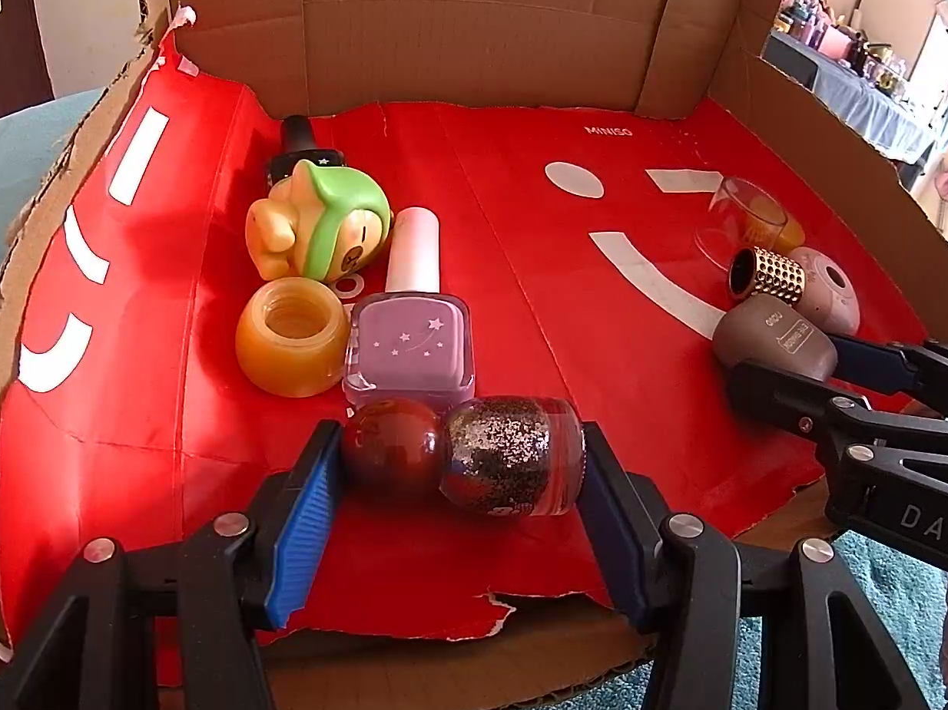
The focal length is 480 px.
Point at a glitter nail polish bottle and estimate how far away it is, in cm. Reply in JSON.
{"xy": [505, 454], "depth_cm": 9.9}
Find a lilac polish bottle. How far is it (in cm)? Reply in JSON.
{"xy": [409, 327], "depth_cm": 12.8}
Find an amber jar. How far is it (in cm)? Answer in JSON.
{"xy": [290, 348], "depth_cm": 12.3}
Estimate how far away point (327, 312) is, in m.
0.13
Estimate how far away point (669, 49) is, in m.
0.25
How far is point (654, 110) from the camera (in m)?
0.29
